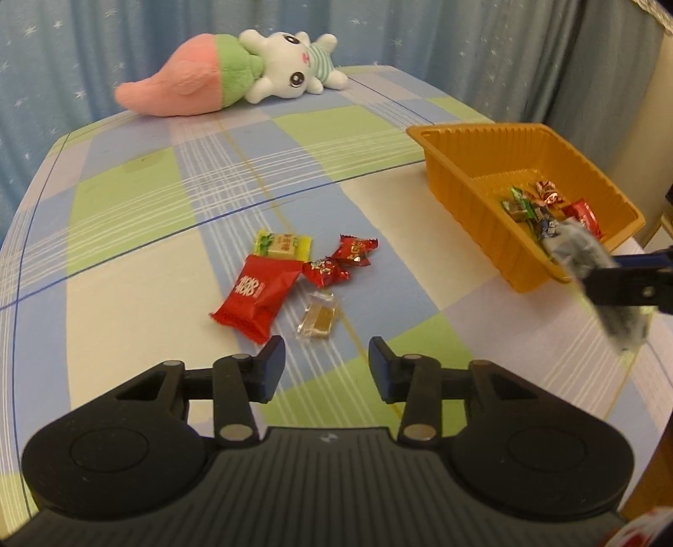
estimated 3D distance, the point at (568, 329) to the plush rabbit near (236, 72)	512 millimeters
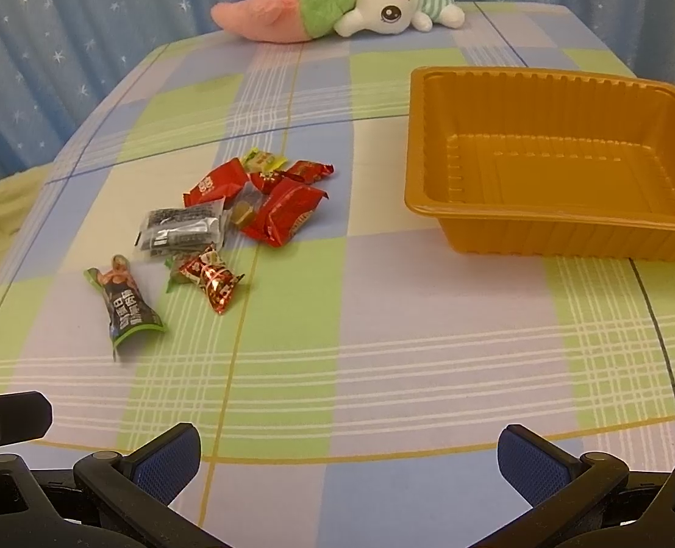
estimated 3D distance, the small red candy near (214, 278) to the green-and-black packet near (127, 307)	75 millimeters
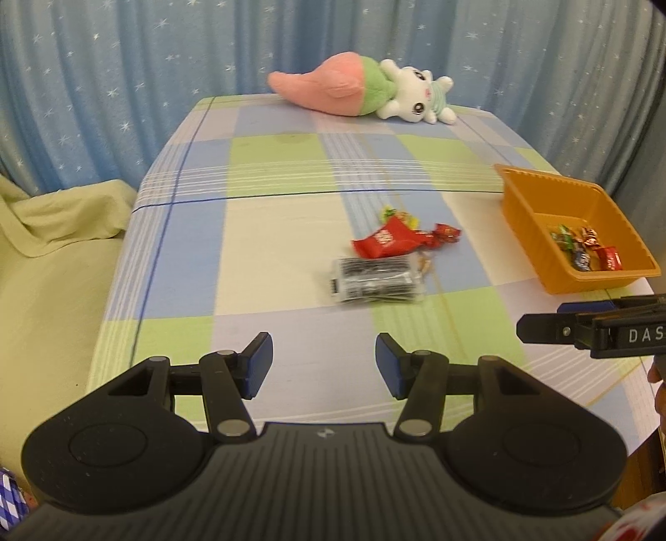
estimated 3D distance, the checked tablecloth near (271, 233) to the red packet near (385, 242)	128 millimeters
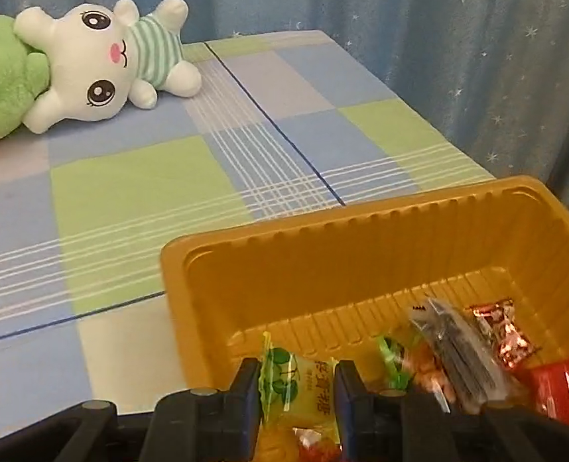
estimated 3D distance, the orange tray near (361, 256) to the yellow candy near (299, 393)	184 millimeters
